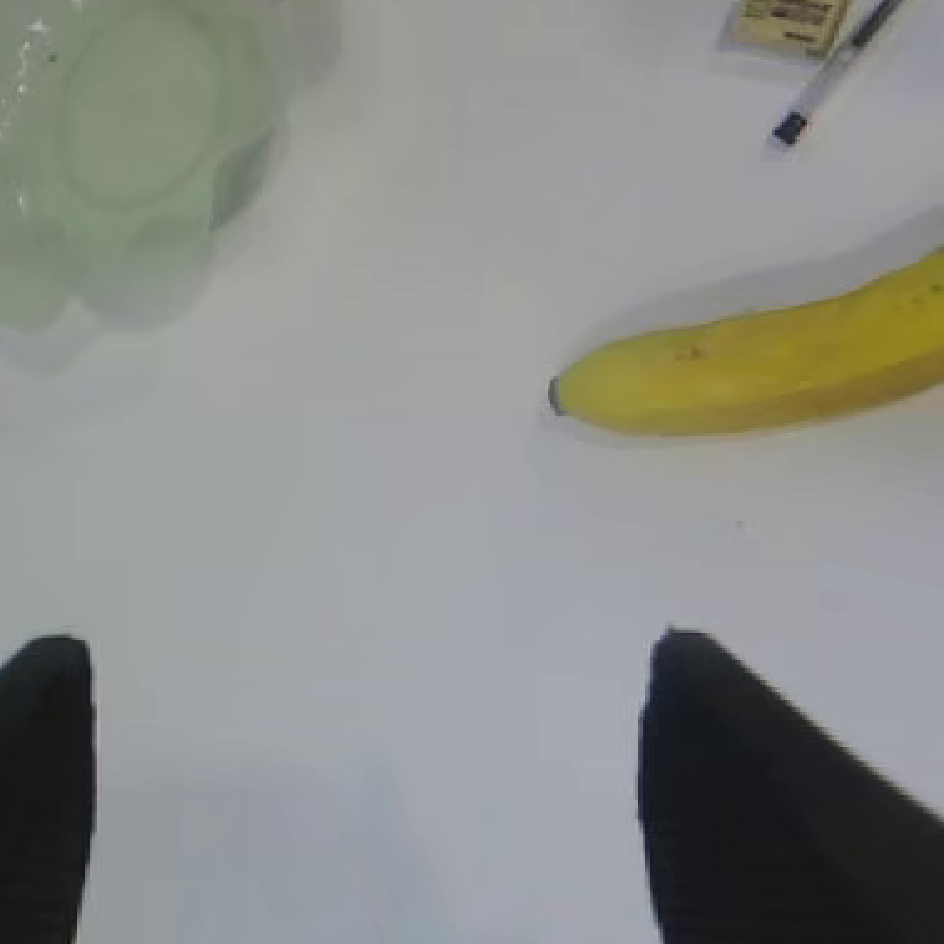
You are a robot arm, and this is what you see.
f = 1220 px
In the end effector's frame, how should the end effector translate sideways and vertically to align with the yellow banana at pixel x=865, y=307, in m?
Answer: It's 0.148 m to the right and 0.030 m down.
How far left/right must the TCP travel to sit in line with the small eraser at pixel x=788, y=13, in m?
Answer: Should be 0.142 m to the right.
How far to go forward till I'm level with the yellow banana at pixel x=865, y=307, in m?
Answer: Roughly 0.246 m.
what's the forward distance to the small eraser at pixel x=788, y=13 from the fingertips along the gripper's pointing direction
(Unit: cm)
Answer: 32.8 cm in the pointing direction.
